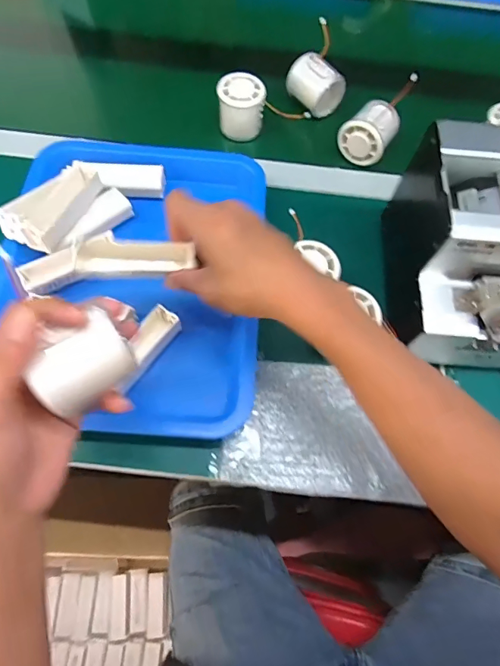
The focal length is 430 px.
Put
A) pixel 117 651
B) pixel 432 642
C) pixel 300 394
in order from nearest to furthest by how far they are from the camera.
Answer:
pixel 300 394, pixel 432 642, pixel 117 651

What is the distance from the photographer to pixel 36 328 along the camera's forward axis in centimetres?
24.8

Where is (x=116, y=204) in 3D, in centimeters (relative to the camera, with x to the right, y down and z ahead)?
(-14.9, -14.3, 47.4)

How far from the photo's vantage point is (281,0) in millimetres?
898

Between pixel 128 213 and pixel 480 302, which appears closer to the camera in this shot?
pixel 480 302

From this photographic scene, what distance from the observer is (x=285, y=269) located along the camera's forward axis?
0.965 ft

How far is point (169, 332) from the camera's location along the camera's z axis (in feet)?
1.346

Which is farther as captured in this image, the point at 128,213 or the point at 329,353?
the point at 128,213

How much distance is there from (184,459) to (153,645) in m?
0.589

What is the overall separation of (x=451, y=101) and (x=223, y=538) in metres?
0.905

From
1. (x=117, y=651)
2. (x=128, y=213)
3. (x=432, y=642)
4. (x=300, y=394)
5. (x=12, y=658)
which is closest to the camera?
(x=12, y=658)

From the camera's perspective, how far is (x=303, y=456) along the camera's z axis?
1.295 ft

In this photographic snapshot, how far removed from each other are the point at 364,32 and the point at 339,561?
115.8 cm

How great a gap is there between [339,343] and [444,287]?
156mm

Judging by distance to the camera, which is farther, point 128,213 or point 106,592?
point 106,592

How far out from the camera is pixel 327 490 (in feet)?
1.257

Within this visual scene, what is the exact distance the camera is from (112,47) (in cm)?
92.7

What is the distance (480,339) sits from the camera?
377mm

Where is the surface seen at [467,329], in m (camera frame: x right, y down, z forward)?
(0.191, -0.003, 0.374)

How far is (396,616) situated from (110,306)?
1.835 ft

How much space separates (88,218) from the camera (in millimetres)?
461

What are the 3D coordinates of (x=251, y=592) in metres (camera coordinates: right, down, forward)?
(0.001, 0.328, 0.539)

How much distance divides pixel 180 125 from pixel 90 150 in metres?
0.649
